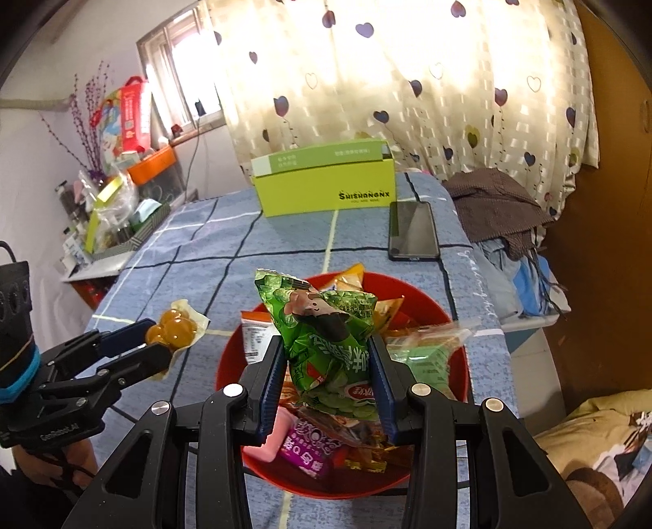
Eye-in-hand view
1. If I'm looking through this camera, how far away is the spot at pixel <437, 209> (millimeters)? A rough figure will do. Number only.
411
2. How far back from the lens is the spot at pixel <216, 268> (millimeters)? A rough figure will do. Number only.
407
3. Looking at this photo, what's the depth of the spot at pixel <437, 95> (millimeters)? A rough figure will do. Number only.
511
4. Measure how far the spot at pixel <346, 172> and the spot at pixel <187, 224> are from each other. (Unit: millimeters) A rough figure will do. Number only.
435
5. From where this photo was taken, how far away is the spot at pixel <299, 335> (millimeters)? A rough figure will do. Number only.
109
